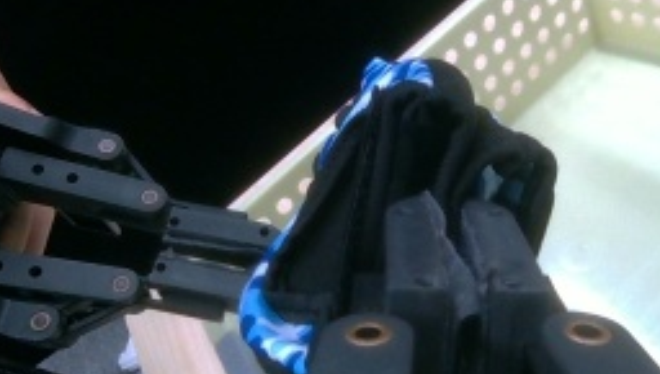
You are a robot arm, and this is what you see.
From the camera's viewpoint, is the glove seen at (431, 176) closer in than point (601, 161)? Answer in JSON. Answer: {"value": true}
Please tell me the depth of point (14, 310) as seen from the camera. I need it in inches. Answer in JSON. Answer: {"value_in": 6.6}
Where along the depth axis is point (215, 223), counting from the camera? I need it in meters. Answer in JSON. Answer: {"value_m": 0.193}
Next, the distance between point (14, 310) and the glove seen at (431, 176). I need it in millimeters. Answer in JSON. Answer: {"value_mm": 133}
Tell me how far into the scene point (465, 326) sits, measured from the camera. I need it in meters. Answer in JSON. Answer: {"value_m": 0.076}
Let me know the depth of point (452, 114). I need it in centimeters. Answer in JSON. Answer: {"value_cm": 9.8}
